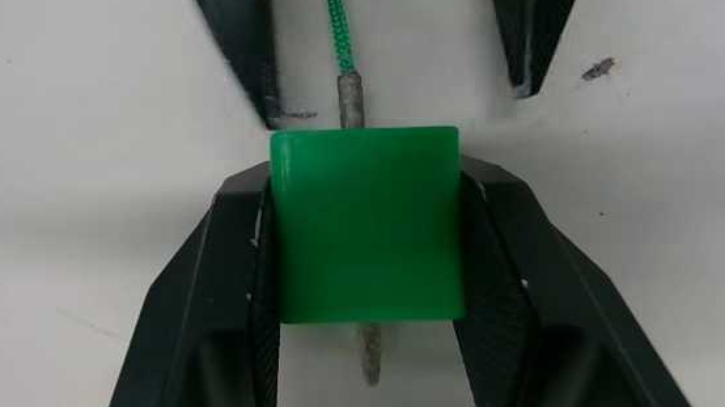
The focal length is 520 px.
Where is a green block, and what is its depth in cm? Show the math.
Pixel: (364, 198)
Endpoints: (364, 130), (369, 321)
Span in pixels = √((369 − 364)² + (321 − 130)²) = 191 px
Physical span ≈ 2.8 cm
Distance = focal length × physical span ÷ span in pixels = 520 × 2.8 ÷ 191 = 7.6 cm
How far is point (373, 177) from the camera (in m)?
0.077
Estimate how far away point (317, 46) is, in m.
0.105
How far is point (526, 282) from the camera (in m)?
0.061
